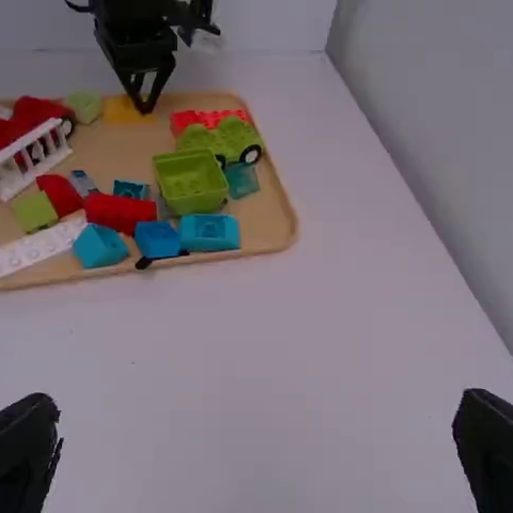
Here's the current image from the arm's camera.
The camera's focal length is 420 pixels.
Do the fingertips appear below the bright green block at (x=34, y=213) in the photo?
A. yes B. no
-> A. yes
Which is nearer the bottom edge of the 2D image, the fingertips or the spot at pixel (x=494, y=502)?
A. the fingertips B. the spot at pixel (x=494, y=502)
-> B. the spot at pixel (x=494, y=502)
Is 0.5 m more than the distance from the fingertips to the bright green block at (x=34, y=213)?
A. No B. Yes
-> B. Yes
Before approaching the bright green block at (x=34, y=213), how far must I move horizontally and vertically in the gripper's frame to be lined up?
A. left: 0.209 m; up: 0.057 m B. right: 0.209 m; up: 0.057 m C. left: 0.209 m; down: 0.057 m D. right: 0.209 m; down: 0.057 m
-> C. left: 0.209 m; down: 0.057 m
